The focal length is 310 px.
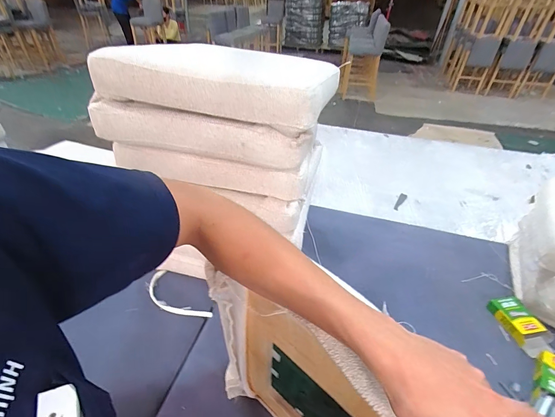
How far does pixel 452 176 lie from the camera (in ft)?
5.656

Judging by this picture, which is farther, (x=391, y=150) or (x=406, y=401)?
(x=391, y=150)

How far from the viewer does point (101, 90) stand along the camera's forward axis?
23.69 inches

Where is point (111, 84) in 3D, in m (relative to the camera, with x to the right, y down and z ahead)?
(-0.313, -0.232, 0.581)

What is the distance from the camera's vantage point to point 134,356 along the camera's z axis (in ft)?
2.273

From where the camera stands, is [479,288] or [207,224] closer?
[207,224]

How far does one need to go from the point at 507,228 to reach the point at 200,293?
1.378m

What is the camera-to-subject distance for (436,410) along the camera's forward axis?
234mm

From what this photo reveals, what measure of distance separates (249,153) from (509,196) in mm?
1534

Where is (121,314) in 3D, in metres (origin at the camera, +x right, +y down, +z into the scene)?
(-0.405, 0.273, 0.761)

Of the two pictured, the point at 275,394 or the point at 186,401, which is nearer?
the point at 275,394

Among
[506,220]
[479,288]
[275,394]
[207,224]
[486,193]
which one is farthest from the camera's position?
[486,193]

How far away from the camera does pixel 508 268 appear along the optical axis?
103.0cm

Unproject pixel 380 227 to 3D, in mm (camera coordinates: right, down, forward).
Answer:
(371, 71, 1137)

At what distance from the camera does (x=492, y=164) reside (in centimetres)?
184.5

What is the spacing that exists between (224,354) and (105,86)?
0.629m

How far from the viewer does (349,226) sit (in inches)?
44.21

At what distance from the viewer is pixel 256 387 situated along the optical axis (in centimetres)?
58.0

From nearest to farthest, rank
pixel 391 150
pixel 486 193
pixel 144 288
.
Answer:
1. pixel 144 288
2. pixel 486 193
3. pixel 391 150

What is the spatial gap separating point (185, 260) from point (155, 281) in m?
0.110

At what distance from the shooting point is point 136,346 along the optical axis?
0.712 metres

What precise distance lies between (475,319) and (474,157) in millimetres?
1357

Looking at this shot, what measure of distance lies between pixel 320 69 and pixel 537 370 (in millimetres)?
886
